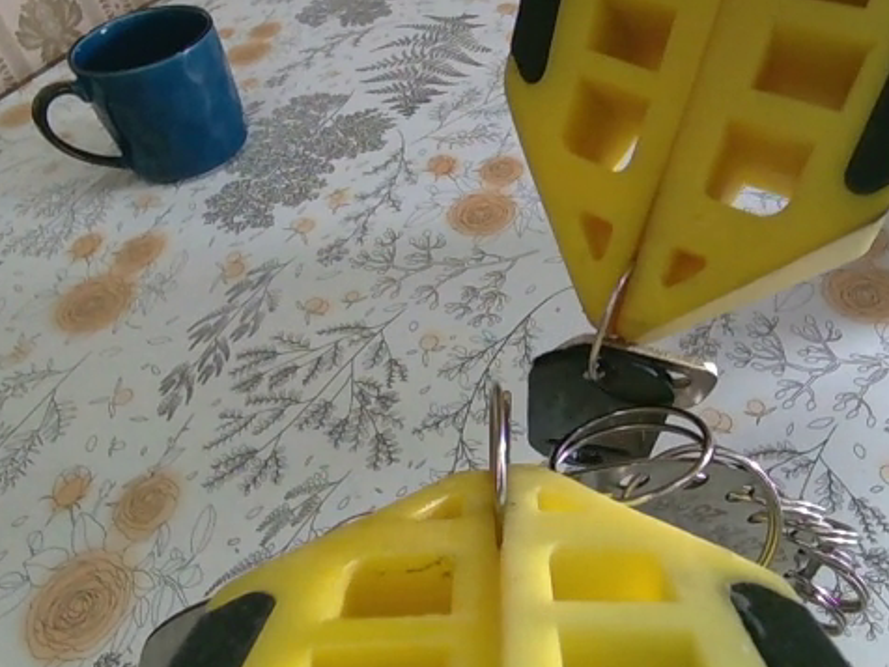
### What is the current distance between the fingertips and the blue mug at pixel (152, 70)?
39.9 cm in a straight line.

